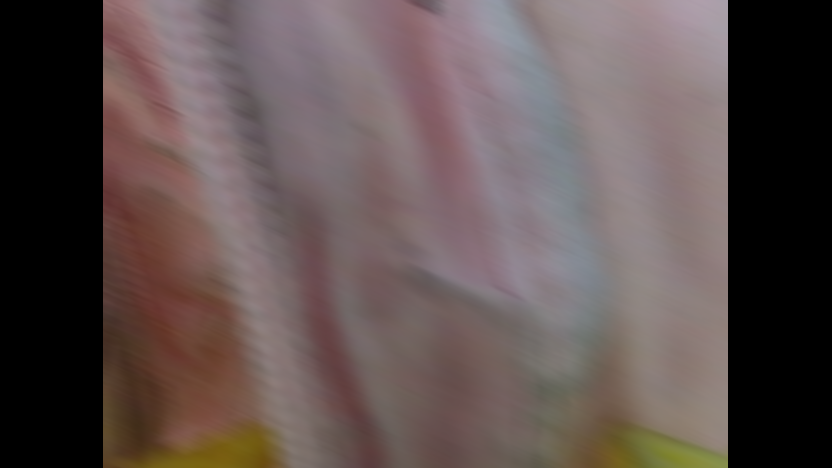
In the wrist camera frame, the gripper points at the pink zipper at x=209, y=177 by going up.
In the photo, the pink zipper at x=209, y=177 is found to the left of the gripper.
